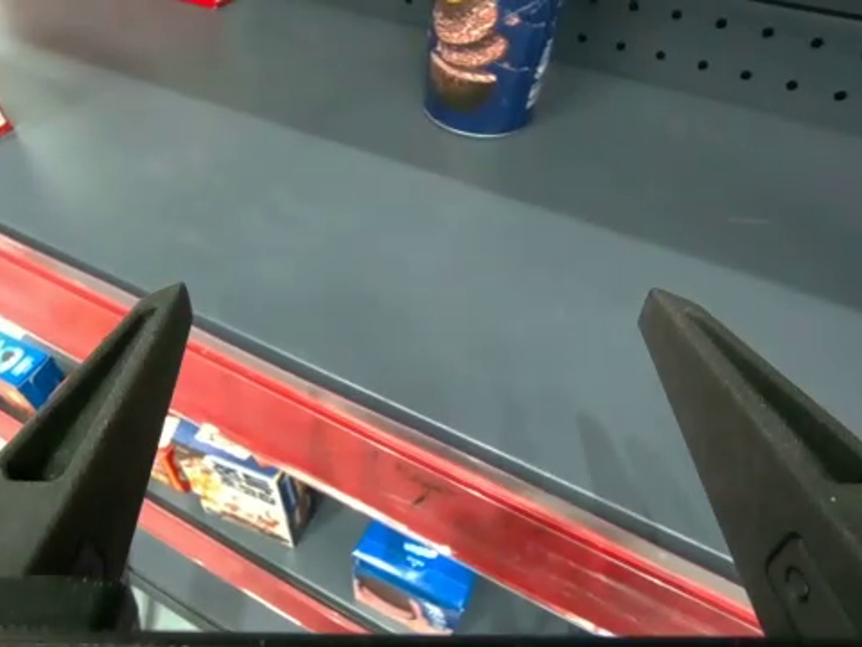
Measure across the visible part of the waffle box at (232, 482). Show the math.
True size ≈ 14.7 cm
Endpoints: (174, 445), (303, 528)
Apparent size = sqrt((303 - 174)^2 + (528 - 445)^2) = 153 px
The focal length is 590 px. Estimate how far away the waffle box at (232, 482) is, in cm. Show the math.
Distance from the camera = focal length * true size / apparent size = 590 * 14.7 / 153 = 56.7 cm
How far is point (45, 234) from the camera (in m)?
0.32
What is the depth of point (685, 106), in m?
0.39
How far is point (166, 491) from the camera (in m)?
0.62
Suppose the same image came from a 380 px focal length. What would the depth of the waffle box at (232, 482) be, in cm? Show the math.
Distance from the camera = focal length * true size / apparent size = 380 * 14.7 / 153 = 36.5 cm
